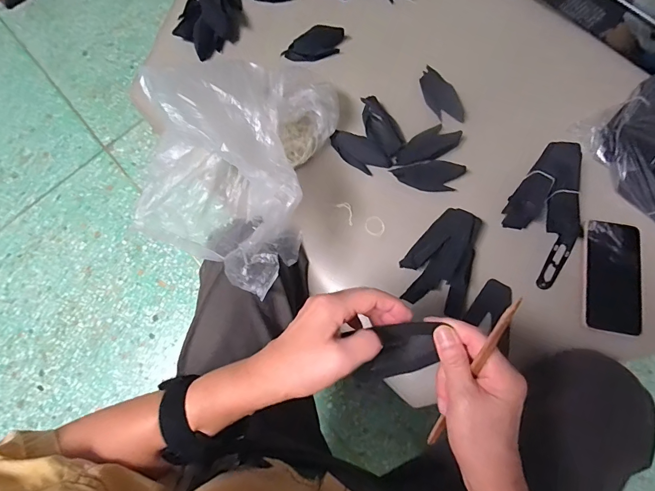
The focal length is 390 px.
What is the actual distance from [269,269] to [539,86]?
0.535 metres

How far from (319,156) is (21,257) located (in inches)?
35.09

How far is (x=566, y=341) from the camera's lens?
0.532m

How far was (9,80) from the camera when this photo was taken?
1176 millimetres

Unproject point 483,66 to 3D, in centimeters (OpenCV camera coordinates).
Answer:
(26.4, -30.4, 65.2)

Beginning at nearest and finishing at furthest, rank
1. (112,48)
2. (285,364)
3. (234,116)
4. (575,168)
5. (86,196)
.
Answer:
(285,364), (234,116), (575,168), (86,196), (112,48)

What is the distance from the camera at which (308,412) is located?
1.683 feet

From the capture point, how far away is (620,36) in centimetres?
105.9

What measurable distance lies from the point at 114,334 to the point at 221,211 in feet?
1.942

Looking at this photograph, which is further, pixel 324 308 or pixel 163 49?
pixel 163 49

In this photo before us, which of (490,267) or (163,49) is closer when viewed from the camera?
(490,267)

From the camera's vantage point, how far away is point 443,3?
0.678m

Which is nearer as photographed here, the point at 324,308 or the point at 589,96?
the point at 324,308

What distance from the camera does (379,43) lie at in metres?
0.682

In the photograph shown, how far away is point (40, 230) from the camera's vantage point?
102.4 centimetres

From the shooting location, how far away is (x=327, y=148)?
23.87 inches

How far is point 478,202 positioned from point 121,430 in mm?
518

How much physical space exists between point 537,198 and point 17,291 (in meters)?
1.166

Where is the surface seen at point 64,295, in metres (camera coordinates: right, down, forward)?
(-0.660, 0.125, 0.969)

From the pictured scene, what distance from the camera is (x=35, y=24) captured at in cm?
123.7

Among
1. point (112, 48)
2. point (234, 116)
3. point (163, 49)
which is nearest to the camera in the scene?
point (234, 116)

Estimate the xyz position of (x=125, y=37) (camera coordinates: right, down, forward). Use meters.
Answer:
(-0.624, -0.644, 1.193)

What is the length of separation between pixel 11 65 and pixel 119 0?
0.391 m
